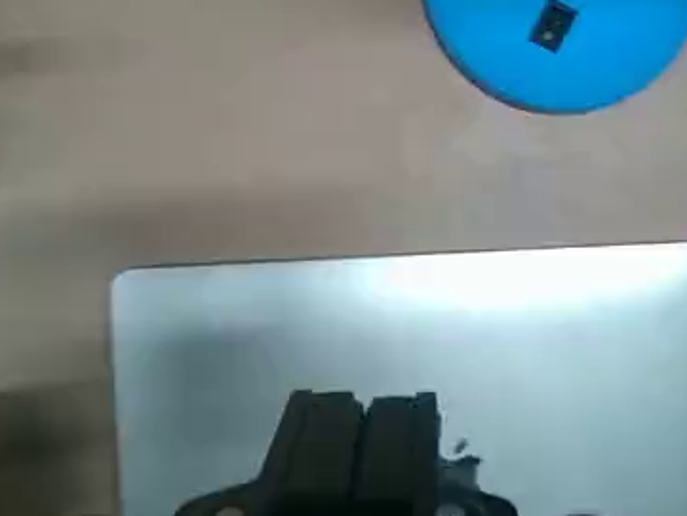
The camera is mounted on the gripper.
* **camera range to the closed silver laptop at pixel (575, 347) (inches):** 14.0
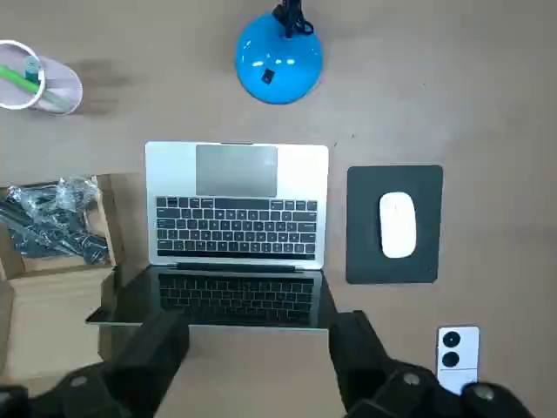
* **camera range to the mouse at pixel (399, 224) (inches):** 21.9
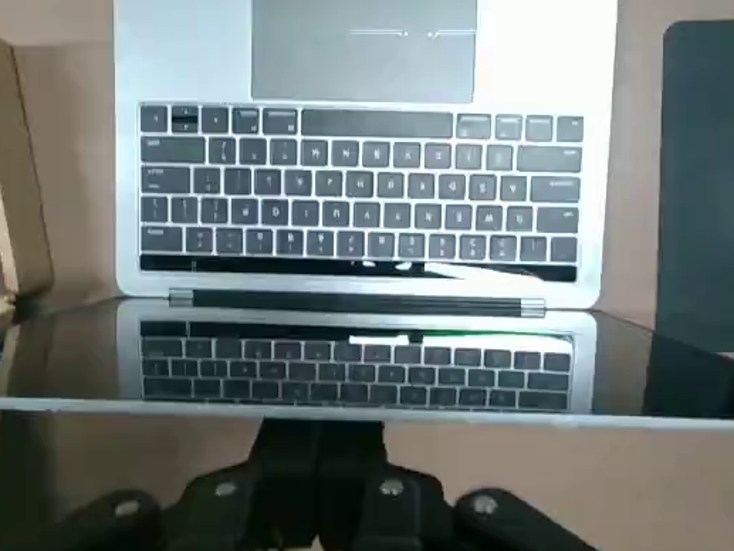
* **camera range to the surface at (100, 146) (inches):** 13.4
